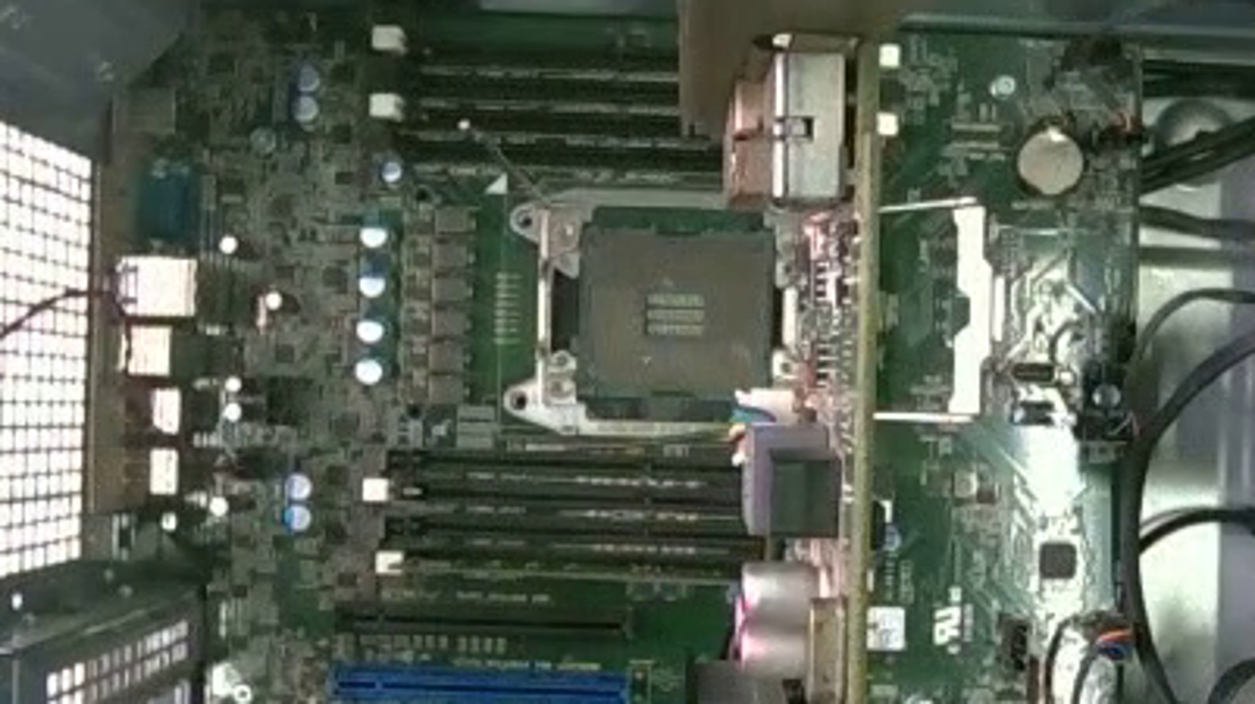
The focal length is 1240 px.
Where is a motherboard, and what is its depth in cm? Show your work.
Position in the image: (489, 345)
Edge pixels: (151, 481), (1106, 481)
Size in the image = 1106 - 151 = 955 px
Physical size ≈ 28.9 cm
Distance = focal length * physical size / size in the image = 1240 * 28.9 / 955 = 37.5 cm
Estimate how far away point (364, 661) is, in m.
0.380
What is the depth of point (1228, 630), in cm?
39.5
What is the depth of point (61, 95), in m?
0.308
